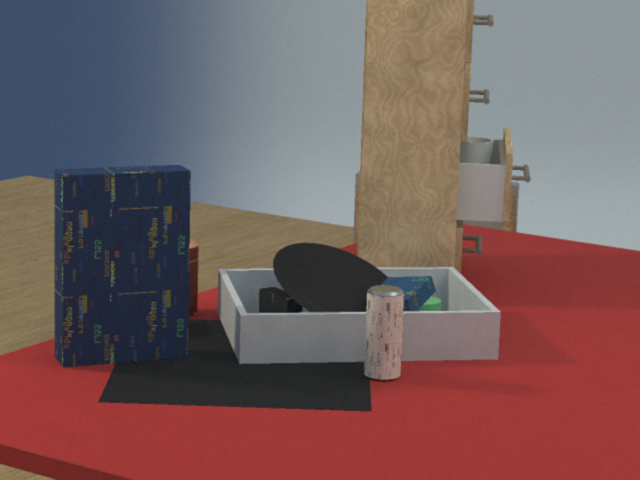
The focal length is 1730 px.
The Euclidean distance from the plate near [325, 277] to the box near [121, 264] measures 0.38m.
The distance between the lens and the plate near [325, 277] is 2.76m.
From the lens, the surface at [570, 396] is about 2.48m away.
